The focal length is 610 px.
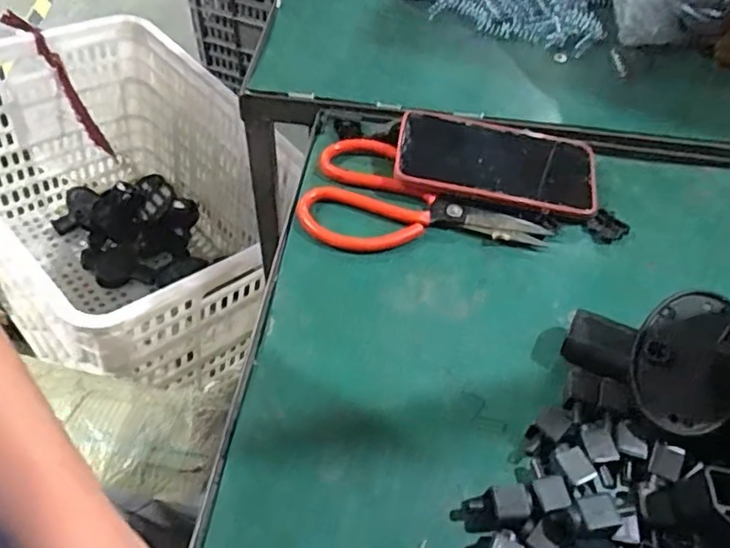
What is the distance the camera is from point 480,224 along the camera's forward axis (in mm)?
459

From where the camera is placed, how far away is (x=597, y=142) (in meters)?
0.509

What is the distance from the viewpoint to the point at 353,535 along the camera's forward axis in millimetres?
345

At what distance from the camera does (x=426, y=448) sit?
0.368m

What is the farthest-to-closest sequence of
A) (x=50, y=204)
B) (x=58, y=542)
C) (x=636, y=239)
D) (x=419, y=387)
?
(x=50, y=204) > (x=636, y=239) > (x=419, y=387) > (x=58, y=542)

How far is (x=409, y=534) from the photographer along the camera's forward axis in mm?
341

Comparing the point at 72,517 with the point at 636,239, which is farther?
the point at 636,239

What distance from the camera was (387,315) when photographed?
1.391ft

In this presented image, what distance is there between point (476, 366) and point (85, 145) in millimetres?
1031

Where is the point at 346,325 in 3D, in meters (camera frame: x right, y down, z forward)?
(-0.012, 0.035, 0.418)

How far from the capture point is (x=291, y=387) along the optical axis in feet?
1.278

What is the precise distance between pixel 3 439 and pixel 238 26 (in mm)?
1311

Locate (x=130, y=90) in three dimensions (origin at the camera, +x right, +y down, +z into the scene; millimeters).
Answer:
(-431, -339, 1130)

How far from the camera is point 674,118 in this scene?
52.7 cm

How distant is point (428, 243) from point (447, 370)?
0.104m

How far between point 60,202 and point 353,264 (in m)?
0.986

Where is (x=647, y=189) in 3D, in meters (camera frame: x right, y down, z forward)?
(0.222, -0.066, 0.481)

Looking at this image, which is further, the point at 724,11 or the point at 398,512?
the point at 724,11

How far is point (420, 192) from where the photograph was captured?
47.3 cm

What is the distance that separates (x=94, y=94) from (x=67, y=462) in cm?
105.0

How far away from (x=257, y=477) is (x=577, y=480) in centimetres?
18.3

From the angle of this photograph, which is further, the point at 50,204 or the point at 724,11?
the point at 50,204

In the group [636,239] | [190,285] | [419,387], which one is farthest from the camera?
[190,285]
